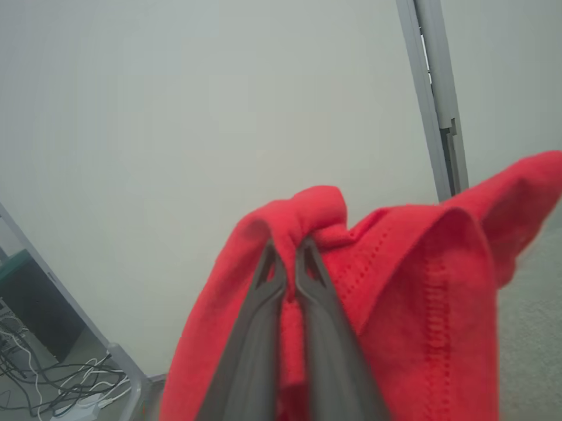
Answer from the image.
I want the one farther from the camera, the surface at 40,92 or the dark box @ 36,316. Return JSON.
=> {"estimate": "dark box @ 36,316"}
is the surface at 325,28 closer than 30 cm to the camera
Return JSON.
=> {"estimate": false}
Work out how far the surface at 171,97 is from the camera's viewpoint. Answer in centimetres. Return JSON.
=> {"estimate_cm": 59.0}
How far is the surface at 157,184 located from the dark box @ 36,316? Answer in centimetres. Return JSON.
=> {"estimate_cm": 131.6}
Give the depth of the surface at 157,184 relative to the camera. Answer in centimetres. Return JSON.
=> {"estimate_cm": 65.9}
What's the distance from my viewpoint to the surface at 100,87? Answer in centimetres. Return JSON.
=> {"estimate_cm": 59.2}
